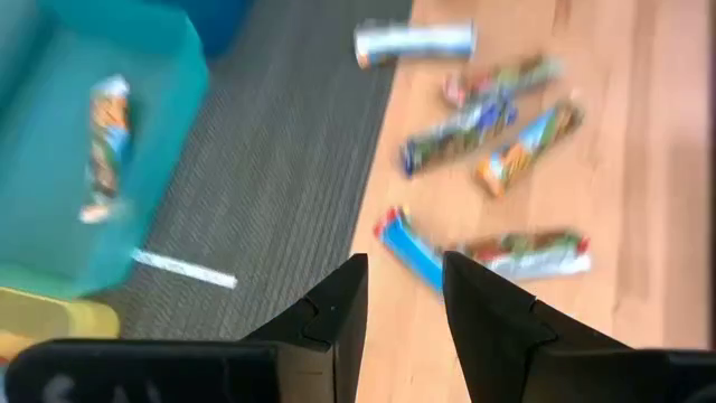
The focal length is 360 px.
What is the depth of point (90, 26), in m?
0.363
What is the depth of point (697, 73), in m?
0.416
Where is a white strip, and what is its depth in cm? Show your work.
Pixel: (197, 272)
Endpoints: (134, 254), (236, 283)
Span in pixels = sqrt((236 - 134)^2 + (283 - 254)^2) = 106 px
Actual span: about 9.8 cm
Depth = focal length * actual span / span in pixels = 360 * 9.8 / 106 = 33.3 cm
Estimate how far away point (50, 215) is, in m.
0.333
